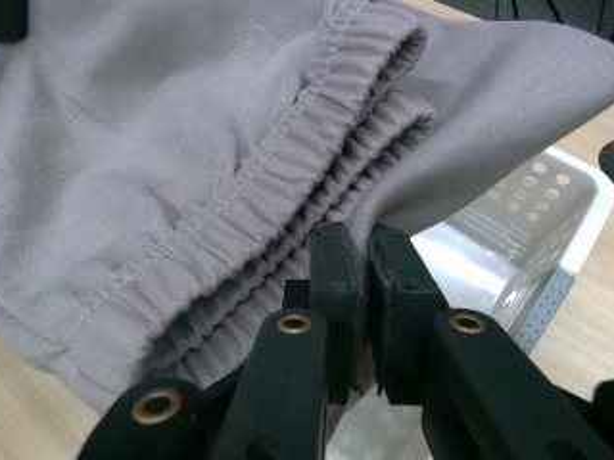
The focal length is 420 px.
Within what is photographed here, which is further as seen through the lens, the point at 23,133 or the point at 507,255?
the point at 507,255

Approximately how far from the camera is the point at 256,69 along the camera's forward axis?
15.2 centimetres

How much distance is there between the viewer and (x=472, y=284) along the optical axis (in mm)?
295

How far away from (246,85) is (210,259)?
76 millimetres

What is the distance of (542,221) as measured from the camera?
0.280m

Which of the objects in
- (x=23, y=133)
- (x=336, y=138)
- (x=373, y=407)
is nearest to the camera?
(x=336, y=138)

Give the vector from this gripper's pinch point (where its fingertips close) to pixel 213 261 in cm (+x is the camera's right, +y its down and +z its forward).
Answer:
(-3.4, -0.1, -1.2)

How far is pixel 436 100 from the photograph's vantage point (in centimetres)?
12.2

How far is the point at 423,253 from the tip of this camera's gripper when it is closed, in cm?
21.1

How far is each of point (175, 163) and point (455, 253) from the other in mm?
229

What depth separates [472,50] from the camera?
122mm

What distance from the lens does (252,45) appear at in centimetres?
16.2

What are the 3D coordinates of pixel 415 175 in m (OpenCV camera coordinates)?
(0.028, -0.014, 0.106)

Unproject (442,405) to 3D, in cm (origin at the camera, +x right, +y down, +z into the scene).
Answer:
(2.4, 3.0, 7.1)

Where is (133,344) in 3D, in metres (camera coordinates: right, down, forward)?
(-0.040, 0.027, 0.098)

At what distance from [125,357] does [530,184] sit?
0.851 feet

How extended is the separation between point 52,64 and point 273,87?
90mm

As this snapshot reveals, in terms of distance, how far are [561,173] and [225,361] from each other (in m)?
0.229

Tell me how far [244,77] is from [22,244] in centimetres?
9.3

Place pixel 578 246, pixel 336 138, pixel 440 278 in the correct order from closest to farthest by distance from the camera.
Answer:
pixel 336 138, pixel 578 246, pixel 440 278

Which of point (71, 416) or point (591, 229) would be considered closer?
point (591, 229)

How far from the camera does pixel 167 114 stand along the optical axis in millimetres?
158

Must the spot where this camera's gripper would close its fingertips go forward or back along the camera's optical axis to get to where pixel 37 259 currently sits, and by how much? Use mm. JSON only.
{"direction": "forward", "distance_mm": 22}

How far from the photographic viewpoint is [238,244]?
3.99 inches

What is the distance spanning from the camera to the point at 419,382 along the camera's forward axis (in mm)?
79

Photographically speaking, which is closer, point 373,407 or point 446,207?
point 446,207

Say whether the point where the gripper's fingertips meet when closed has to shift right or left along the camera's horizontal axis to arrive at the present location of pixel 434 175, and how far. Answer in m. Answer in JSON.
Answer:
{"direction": "right", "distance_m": 0.021}
